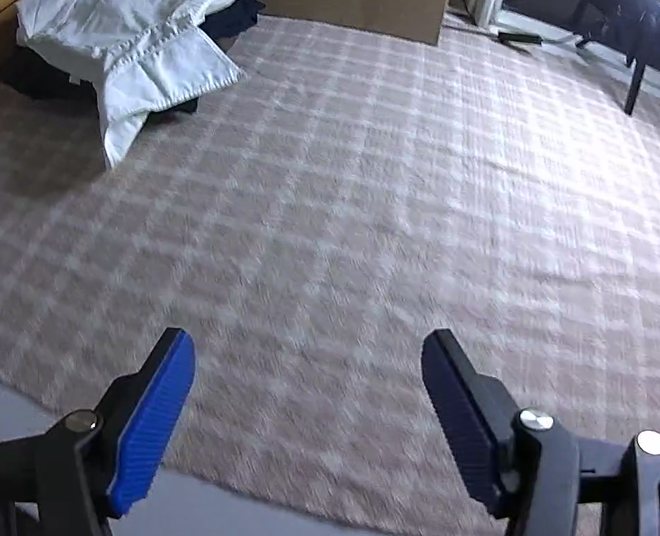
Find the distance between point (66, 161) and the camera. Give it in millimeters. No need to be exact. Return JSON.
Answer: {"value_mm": 354}
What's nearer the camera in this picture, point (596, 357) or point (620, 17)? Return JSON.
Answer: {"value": "point (596, 357)"}
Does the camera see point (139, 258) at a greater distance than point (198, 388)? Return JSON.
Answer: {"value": true}
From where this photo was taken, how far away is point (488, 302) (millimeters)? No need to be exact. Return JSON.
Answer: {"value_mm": 316}
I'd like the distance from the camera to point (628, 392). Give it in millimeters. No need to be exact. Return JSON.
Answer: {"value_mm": 281}
